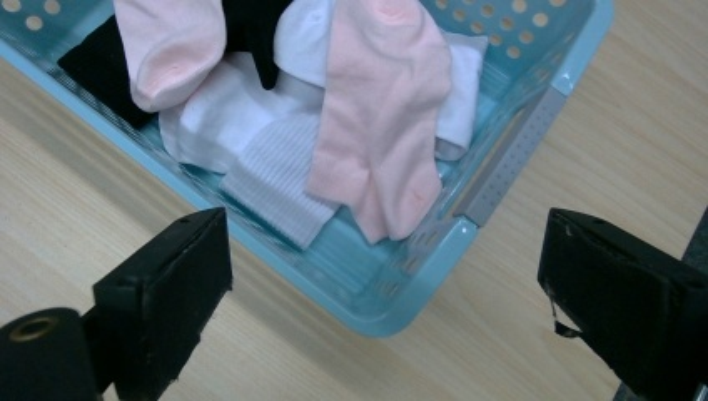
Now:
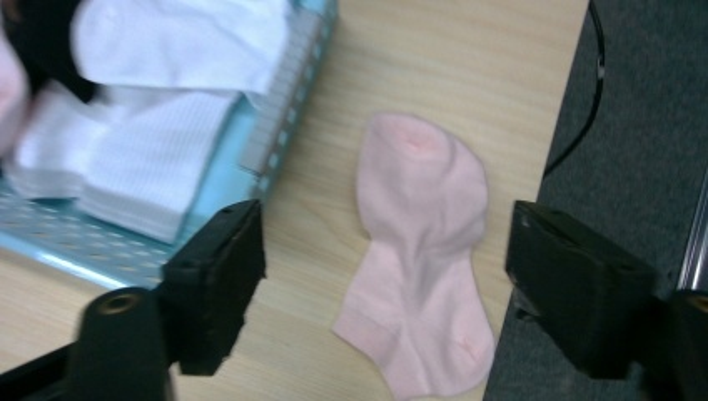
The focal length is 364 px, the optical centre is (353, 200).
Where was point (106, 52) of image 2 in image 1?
[305, 49]
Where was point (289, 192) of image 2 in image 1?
hidden
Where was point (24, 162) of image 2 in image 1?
[187, 125]
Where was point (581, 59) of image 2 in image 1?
hidden
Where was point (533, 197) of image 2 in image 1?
hidden
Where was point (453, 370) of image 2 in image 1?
out of view
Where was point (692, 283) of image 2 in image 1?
out of view
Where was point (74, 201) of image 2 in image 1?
[216, 176]
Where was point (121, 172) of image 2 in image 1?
[276, 165]
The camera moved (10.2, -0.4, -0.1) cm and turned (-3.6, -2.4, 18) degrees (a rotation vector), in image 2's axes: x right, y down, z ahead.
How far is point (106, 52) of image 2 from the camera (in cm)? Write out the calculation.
In image 1: (305, 49)
Lens distortion: small
Without the rotation = (305, 49) rotated by (3.6, 2.4, -18) degrees = (270, 44)
Shift in x = 270 − 106 = 164 px
Pixels from centre = 270 − 353 = -83 px
Depth = (focal length × move right − pixels from centre × move ahead) / shift = (364 × 10.2 − (-83) × (-0.1)) / 164 = (3712.8 − 8.3) / 164 = 3704.5 / 164 = 22.6 cm
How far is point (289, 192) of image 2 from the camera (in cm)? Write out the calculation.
In image 1: hidden, so can't triangulate
Estimated depth ≈ 23.8 cm
